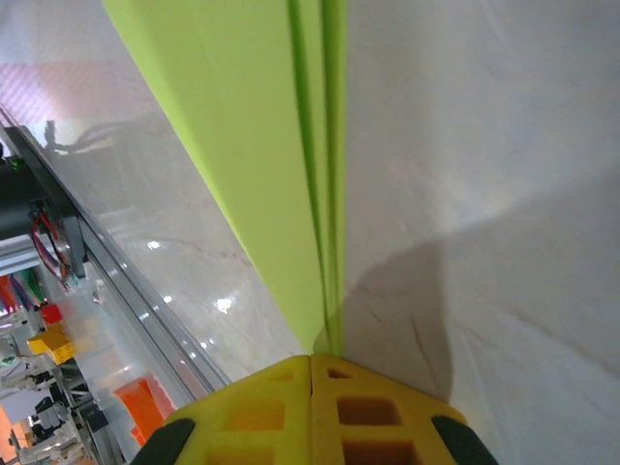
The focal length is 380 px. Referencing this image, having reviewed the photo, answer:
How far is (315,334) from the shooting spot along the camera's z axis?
3.46 inches

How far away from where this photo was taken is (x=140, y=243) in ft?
0.569

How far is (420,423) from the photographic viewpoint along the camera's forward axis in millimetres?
61

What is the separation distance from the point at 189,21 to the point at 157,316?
0.482 feet

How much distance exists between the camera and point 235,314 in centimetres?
12.0

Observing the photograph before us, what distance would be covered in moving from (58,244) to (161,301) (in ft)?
0.651

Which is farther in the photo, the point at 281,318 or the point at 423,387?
the point at 281,318

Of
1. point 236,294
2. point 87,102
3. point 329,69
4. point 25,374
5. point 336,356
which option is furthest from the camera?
point 25,374

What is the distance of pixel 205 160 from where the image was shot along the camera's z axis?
10.2cm

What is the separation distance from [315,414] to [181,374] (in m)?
0.148

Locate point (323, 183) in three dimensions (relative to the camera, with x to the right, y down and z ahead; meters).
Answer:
(0.003, -0.009, 0.071)

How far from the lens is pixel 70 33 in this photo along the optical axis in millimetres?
157

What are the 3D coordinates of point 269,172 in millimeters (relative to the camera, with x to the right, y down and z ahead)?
(-8, -13, 82)

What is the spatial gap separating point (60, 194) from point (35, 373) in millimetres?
3863

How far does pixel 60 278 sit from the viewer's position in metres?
0.345

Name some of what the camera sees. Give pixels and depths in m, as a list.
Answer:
- paper plane (252, 126): 0.082 m

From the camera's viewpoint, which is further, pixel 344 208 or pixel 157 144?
pixel 157 144

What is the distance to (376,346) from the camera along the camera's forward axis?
75mm
